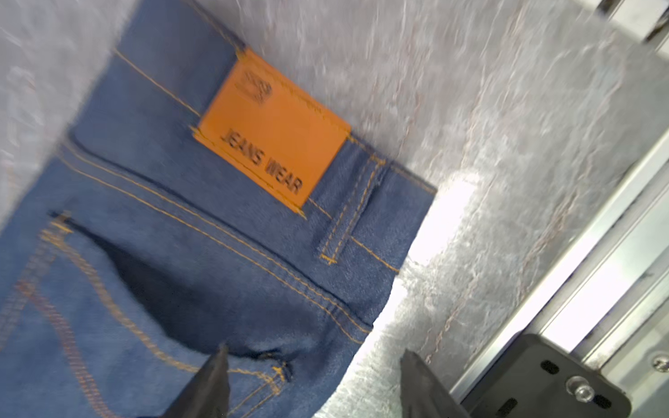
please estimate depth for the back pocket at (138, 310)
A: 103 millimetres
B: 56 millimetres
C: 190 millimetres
C
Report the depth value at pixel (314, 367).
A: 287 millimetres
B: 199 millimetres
B
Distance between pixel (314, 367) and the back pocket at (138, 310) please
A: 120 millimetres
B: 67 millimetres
A
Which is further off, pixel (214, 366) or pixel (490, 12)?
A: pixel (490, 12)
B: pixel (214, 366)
A
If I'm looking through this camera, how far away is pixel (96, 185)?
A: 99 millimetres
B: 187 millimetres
B
